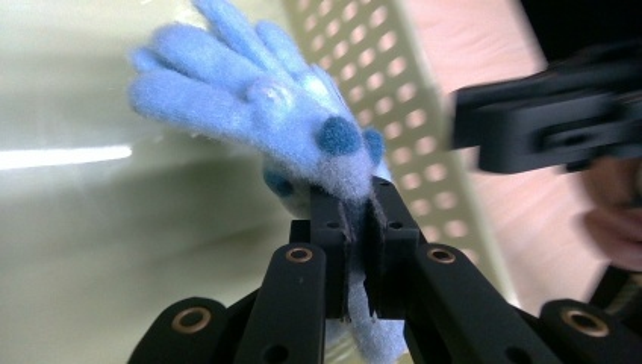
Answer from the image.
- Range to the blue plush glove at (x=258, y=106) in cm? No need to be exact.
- 8 centimetres
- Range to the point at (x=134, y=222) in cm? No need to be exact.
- 15 centimetres
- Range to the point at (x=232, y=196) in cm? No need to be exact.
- 18 centimetres
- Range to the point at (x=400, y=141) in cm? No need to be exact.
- 18 centimetres
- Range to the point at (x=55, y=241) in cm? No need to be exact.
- 13 centimetres
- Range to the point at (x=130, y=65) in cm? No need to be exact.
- 16 centimetres
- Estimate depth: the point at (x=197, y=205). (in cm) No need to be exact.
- 17 centimetres
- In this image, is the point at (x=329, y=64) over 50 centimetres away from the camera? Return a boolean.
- False
